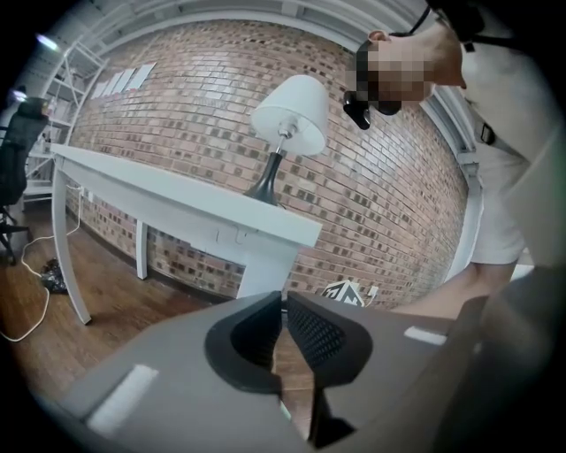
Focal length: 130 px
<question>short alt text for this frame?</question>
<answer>White table against a brick wall</answer>
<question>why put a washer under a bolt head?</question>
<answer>It spreads the clamping load and protects the surface underneath.</answer>
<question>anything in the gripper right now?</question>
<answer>No, there's nothing between the black fingers.</answer>
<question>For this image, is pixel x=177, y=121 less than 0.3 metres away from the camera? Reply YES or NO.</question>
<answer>NO.</answer>
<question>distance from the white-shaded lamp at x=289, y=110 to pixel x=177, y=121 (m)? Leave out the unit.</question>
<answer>0.84</answer>
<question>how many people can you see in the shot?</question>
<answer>Just one</answer>
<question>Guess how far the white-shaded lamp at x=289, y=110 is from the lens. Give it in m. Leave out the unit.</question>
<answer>0.21</answer>
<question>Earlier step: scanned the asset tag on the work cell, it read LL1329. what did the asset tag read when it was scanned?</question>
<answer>The asset tag read LL1329.</answer>
